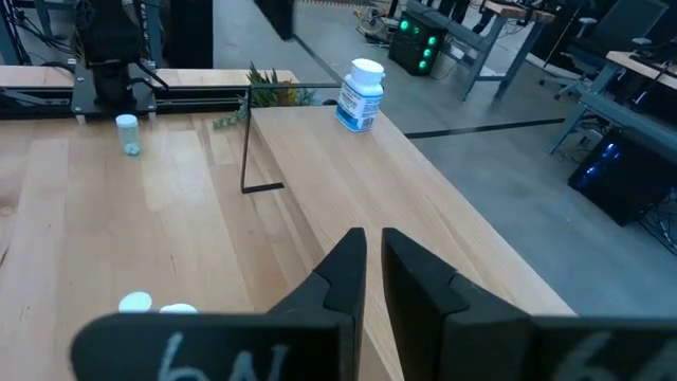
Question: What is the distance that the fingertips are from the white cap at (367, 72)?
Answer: Something like 34.6 centimetres.

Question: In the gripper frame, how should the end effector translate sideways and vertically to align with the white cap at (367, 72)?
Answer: Shift 2.5 centimetres right and 4.1 centimetres up.

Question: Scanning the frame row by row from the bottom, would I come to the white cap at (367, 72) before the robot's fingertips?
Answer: Nope.

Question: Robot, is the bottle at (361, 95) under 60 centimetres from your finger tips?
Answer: Yep.

